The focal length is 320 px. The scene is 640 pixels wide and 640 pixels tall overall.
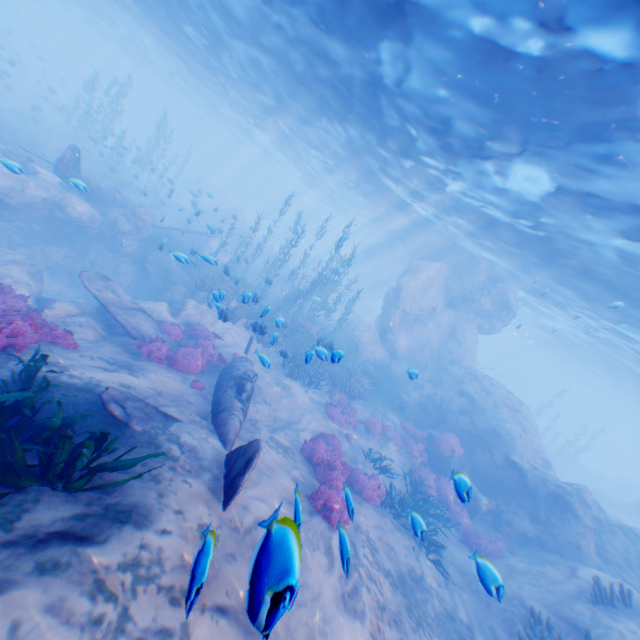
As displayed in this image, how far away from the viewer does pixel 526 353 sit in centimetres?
7238

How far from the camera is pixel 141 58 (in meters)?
40.1

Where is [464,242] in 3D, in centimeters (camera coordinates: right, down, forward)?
(1111, -596, 2461)

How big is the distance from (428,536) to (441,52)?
50.3 feet

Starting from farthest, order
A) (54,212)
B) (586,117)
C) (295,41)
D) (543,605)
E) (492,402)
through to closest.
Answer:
(492,402)
(54,212)
(295,41)
(543,605)
(586,117)

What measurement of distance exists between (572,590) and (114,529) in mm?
13858

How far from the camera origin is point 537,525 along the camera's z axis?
13477 mm

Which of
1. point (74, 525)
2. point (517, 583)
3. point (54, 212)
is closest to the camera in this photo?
point (74, 525)

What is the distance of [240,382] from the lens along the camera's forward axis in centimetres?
1098

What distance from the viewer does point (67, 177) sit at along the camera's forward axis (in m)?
16.0

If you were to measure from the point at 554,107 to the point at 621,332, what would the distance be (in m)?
19.4

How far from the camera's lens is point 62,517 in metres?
3.13

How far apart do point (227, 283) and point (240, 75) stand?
14.5 metres

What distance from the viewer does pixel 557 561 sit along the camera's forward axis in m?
11.8

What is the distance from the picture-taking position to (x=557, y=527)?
13.2 m

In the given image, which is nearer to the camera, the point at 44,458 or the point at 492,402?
the point at 44,458

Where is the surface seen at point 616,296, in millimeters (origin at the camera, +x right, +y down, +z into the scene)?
(15216, -1206, 16422)

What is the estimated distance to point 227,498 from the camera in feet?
16.6

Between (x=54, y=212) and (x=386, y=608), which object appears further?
(x=54, y=212)

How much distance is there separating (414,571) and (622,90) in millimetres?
13136

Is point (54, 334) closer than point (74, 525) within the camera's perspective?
No

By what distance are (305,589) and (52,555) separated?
4.21m

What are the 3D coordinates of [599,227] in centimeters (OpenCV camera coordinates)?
(1047, -346, 1198)
